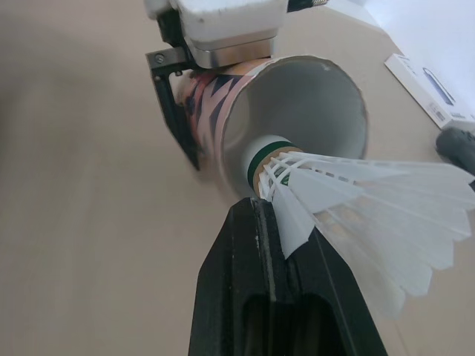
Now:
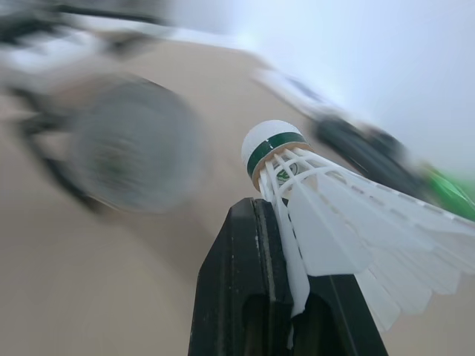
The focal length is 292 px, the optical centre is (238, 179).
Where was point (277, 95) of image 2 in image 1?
[400, 83]
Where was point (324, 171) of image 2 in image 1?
moved
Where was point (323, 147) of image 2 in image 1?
[443, 158]
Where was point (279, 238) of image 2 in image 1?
on the gripper
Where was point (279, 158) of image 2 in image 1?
moved
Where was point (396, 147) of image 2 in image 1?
out of view
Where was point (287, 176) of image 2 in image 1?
moved
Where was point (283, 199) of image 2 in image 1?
moved
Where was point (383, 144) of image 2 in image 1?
out of view
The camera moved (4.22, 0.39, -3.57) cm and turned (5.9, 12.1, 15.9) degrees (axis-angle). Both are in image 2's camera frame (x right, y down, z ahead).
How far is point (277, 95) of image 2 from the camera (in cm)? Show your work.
In image 1: (400, 83)
Lens distortion: small
Corrected for the turn = (400, 83) rotated by (-5.9, -12.1, -15.9) degrees = (300, 93)
Shift in x = 300 - 277 = 23 px
Pixels from centre = 300 - 238 = 62 px
Depth = (focal length · move right - pixels from centre · move ahead) / shift = (292 · 4.22 - 62 · (-3.57)) / 23 = (1232.24 - (-221.34)) / 23 = 1453.58 / 23 = 63.2 cm
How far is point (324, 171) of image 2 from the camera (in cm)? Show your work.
In image 1: it moved, so can't triangulate
Estimated depth ≈ 8.8 cm
